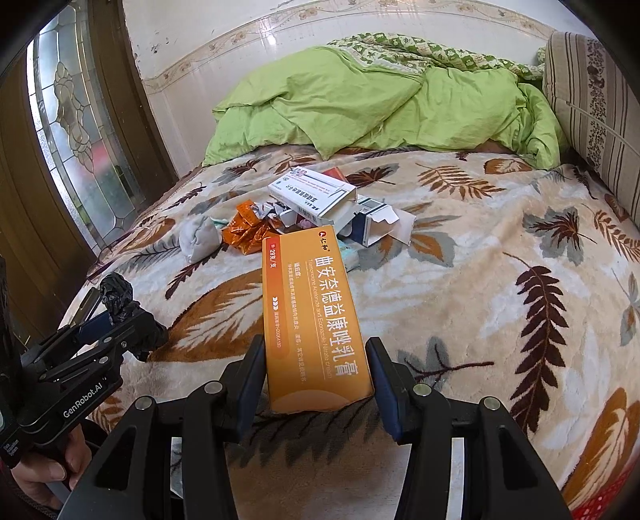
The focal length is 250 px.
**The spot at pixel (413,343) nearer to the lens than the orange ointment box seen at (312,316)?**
No

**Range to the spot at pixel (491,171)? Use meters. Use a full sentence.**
From where the picture was taken, the spot at pixel (491,171) is about 0.354 m away.

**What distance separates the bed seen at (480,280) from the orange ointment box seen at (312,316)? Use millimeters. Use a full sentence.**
The bed seen at (480,280) and the orange ointment box seen at (312,316) are 167 mm apart.

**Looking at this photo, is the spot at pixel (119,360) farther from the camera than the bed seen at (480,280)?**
No

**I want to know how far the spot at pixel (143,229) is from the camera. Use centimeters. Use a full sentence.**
Along the camera's viewing axis, the spot at pixel (143,229) is 47.2 cm out.

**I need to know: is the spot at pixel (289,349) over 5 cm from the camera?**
Yes

